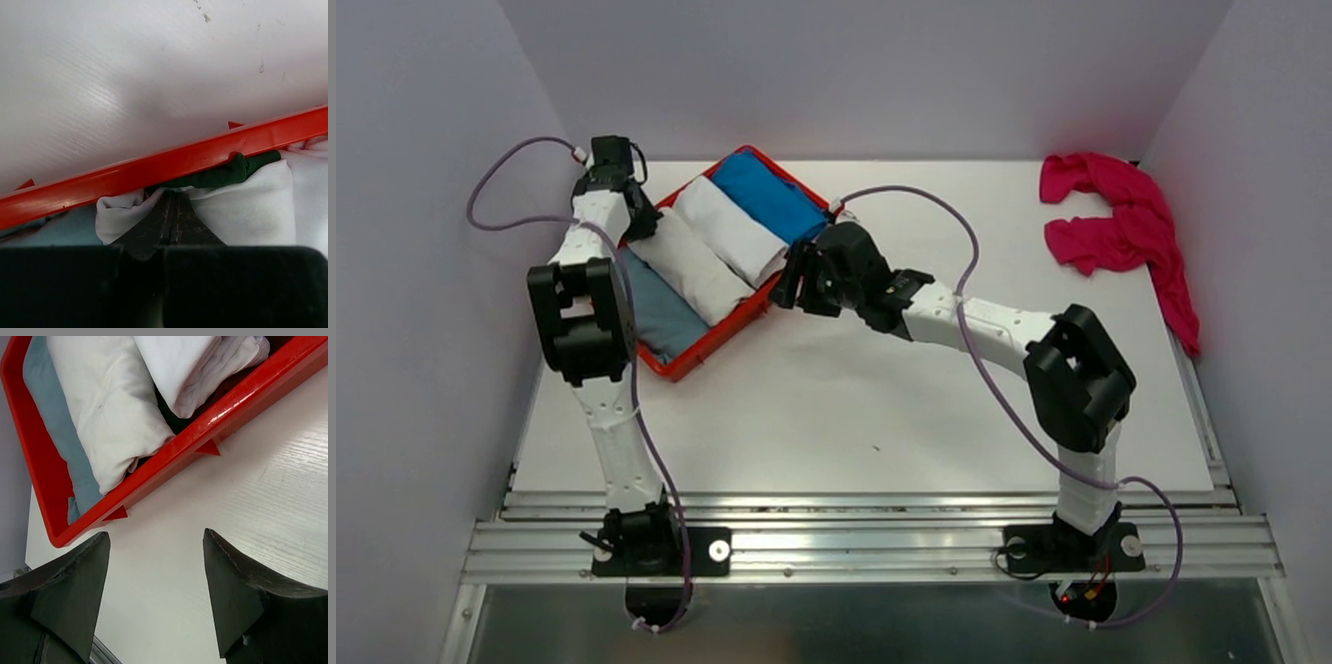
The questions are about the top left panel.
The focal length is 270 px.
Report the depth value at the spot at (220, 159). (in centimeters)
The camera is 12.8 cm from the spot at (220, 159).
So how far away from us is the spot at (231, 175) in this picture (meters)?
0.123 m or so.
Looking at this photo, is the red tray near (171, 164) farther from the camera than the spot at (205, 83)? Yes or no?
No.
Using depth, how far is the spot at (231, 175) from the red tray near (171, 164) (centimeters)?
I'd say 2.9 cm.
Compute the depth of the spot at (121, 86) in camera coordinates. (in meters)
It's roughly 0.186 m from the lens.
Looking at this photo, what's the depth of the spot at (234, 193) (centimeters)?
About 12.7 cm from the camera.
